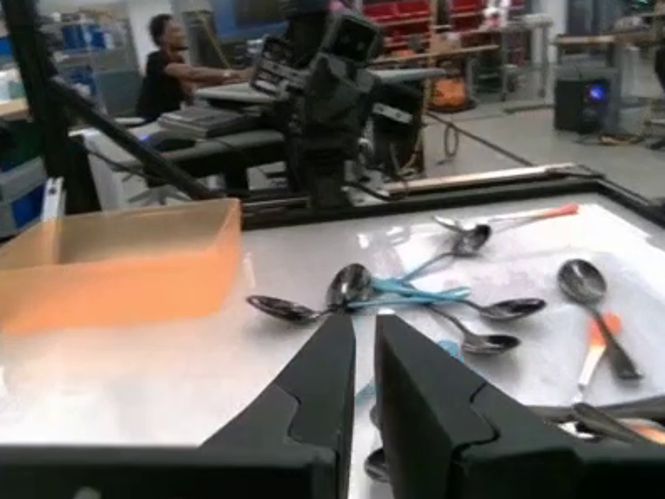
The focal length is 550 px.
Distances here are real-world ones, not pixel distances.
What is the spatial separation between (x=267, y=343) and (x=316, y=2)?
1.261 feet

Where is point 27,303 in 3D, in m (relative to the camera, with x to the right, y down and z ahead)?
(-0.298, 0.052, 0.518)

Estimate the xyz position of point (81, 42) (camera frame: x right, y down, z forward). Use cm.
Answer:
(-195.1, -160.2, 412.2)

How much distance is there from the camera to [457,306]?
19.19 inches

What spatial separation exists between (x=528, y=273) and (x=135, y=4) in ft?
14.594

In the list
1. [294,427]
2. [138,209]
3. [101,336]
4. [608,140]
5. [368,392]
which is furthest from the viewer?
[608,140]

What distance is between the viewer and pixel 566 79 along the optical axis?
4.709 m

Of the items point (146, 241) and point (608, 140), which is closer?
point (146, 241)

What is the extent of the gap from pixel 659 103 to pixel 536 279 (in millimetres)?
4995

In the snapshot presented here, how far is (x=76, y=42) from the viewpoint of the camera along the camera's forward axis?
4.113 m

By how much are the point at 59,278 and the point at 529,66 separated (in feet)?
16.593

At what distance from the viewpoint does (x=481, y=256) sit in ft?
1.933

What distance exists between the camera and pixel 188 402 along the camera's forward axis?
0.386 metres

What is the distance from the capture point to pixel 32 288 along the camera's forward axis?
1.670 feet

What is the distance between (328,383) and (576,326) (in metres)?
0.413

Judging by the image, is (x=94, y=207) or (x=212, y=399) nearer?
(x=212, y=399)

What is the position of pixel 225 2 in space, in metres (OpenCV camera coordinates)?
(-0.308, -0.708, 1.545)

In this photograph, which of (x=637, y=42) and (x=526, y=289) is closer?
(x=526, y=289)

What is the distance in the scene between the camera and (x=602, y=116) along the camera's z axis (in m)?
4.703

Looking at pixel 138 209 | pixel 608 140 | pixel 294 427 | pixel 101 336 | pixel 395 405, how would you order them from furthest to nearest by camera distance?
pixel 608 140 > pixel 138 209 > pixel 101 336 > pixel 395 405 > pixel 294 427

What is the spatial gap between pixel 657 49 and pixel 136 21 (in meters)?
4.205

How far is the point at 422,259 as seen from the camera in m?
0.594

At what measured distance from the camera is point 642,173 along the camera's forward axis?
3.608 m
